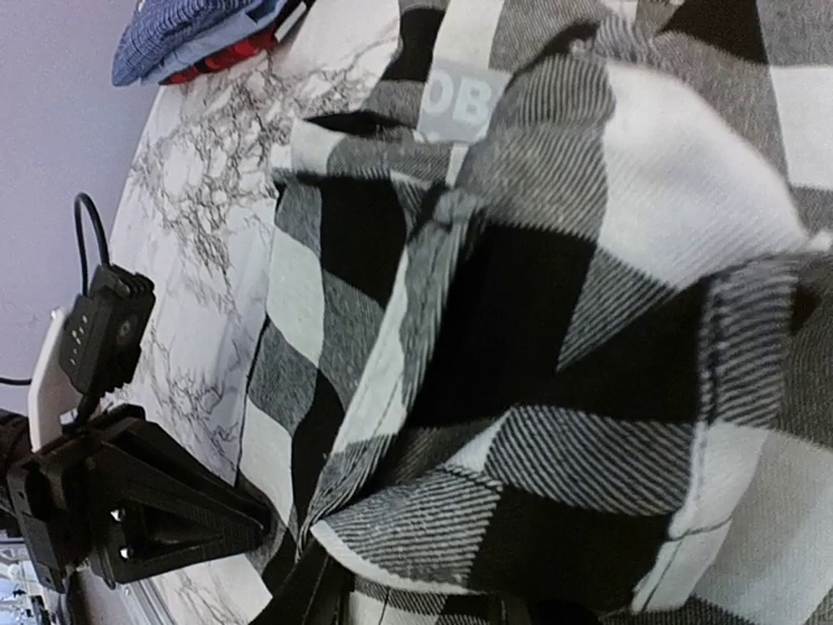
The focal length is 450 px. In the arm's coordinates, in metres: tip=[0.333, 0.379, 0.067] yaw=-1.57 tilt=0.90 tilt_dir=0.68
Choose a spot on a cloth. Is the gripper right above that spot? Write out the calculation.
Cloth: pixel (163, 25)
Where the gripper would land: (513, 493)
Error right in the image ≈ -0.188 m
Error up in the image ≈ 0.275 m
Image right, in the arm's axes = (cos(yaw), sin(yaw)) = (cos(-1.57), sin(-1.57)) = (0.001, -1.000)
Image up, in the arm's axes = (-sin(yaw), cos(yaw)) = (1.000, 0.001)
Move = error right × image right + error up × image up = -0.188 × (0.001, -1.000) + 0.275 × (1.000, 0.001) = (0.275, 0.188) m
Target = tip + move = (0.333, 0.379) + (0.275, 0.188) = (0.608, 0.567) m
Distance to move = √(0.275² + 0.188²) = 0.333 m
Lined up (within 0.02 m)? 0.333 ≥ 0.02, so no
